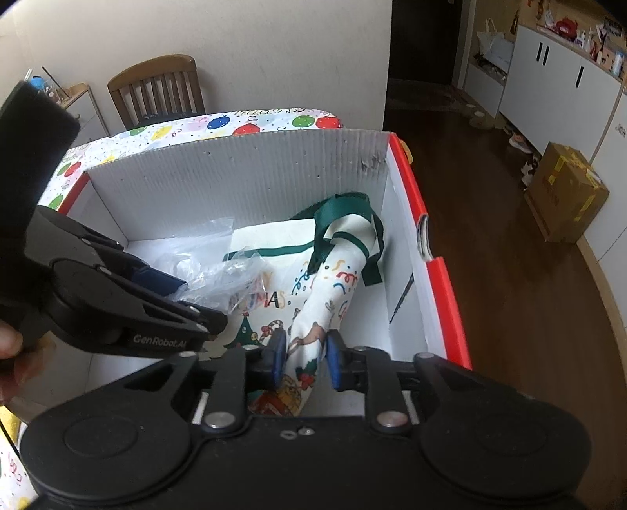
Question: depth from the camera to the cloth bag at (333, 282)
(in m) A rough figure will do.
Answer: 0.15 m

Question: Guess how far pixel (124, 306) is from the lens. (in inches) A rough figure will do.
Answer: 4 in

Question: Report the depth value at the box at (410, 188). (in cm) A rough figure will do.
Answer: 16 cm

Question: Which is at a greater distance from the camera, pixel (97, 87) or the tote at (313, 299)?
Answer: Pixel (97, 87)

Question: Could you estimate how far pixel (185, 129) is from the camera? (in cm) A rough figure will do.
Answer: 43 cm

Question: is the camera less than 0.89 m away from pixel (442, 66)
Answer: No

